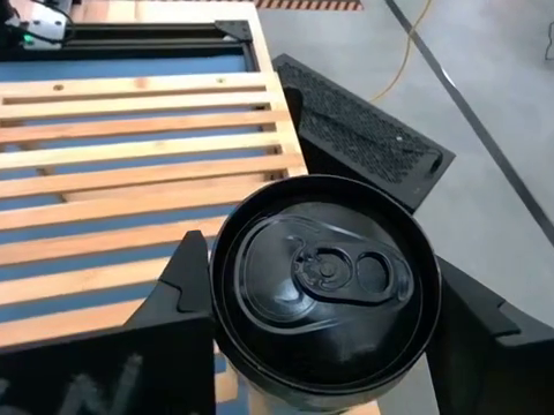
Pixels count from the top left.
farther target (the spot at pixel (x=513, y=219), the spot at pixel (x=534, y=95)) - The spot at pixel (x=534, y=95).
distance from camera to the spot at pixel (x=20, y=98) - 0.33 m.
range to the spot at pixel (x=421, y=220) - 1.53 m.
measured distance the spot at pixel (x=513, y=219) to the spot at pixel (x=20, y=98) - 1.77 m.
